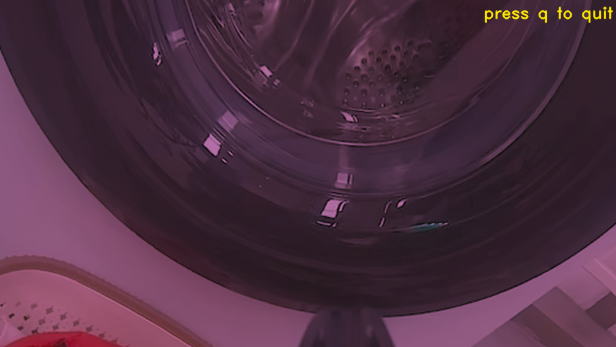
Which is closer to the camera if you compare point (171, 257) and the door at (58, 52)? the door at (58, 52)
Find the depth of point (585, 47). 38.4 cm
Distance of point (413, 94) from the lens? 45.2 cm
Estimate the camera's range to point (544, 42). 39.8 cm
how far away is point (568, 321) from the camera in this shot 157.3 cm
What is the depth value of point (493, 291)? 45.2 cm
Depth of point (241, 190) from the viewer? 45.6 cm
